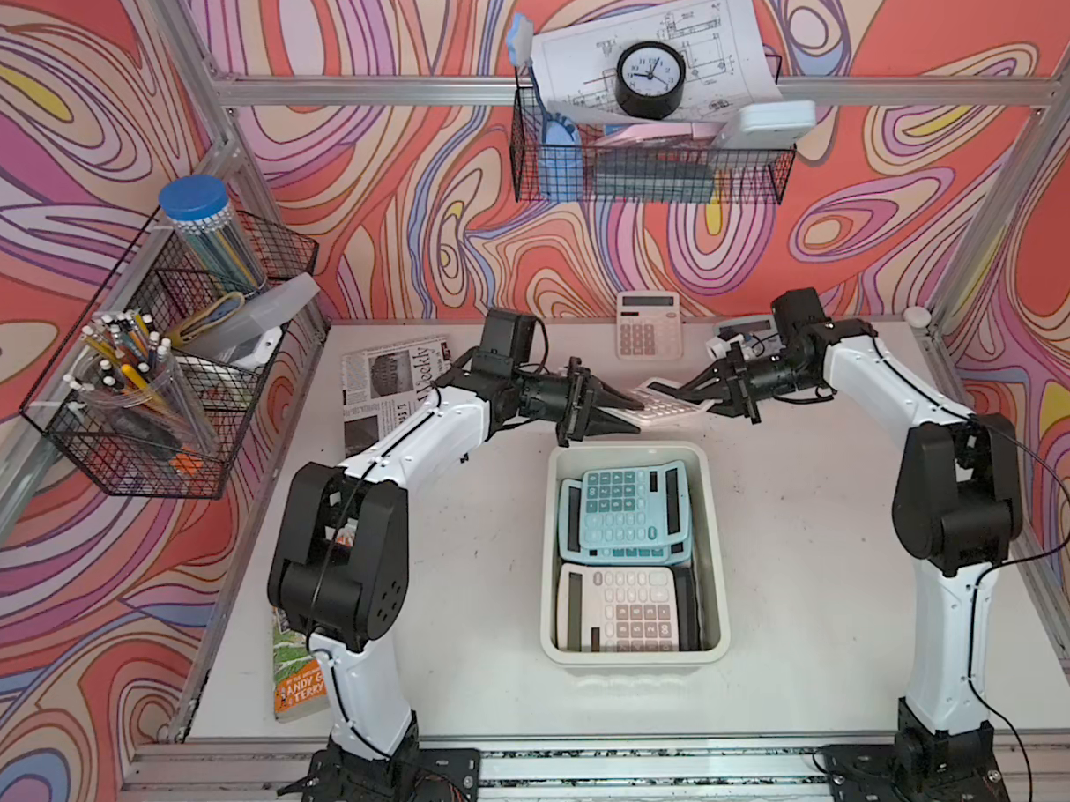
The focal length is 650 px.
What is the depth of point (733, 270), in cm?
118.9
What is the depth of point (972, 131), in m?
0.982
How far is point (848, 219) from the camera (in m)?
1.107
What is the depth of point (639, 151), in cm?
79.8
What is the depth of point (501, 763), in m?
0.775
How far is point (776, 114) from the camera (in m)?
0.722
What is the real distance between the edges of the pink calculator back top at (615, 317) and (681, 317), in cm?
12.4
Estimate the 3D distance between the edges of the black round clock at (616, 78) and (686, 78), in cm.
8.6
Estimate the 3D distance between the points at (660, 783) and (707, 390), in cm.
47.8
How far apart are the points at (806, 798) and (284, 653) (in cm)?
64.7
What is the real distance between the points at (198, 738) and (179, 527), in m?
0.263
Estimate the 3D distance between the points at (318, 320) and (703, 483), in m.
0.803
